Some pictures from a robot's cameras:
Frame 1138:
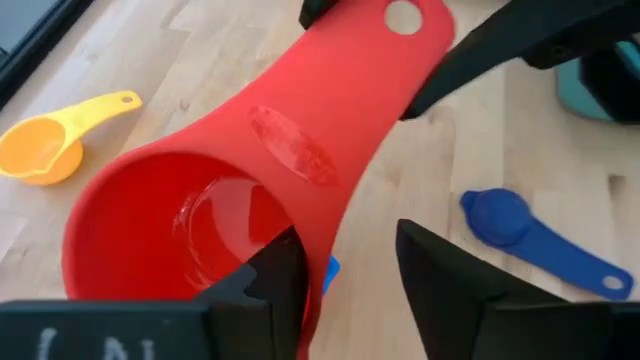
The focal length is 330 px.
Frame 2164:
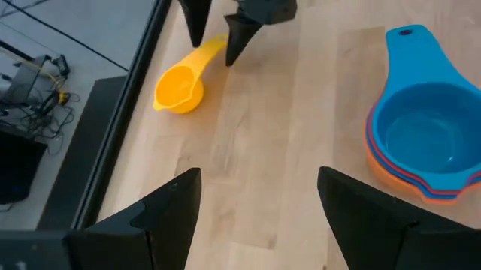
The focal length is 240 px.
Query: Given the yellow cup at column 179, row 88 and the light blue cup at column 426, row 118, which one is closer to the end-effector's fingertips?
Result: the light blue cup
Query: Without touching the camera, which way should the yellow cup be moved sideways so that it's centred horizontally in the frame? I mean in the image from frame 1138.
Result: right
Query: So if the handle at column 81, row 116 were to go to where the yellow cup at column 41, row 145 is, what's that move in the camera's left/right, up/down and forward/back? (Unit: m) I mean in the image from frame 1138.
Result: left by 0.043 meters; down by 0.027 meters; forward by 0.005 meters
